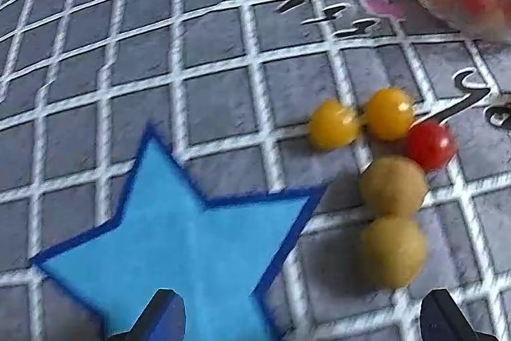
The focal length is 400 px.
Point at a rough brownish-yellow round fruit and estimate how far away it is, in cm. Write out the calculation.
Position in the image: (394, 186)
Edge pixels: (359, 183), (427, 188)
Size in the image = √((427 − 359)² + (188 − 183)²) = 68 px
Physical size ≈ 2.6 cm
Depth = focal length × physical size / size in the image = 400 × 2.6 / 68 = 15.3 cm
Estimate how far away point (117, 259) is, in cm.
15.5
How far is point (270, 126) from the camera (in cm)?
17.7
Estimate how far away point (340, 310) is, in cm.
14.8
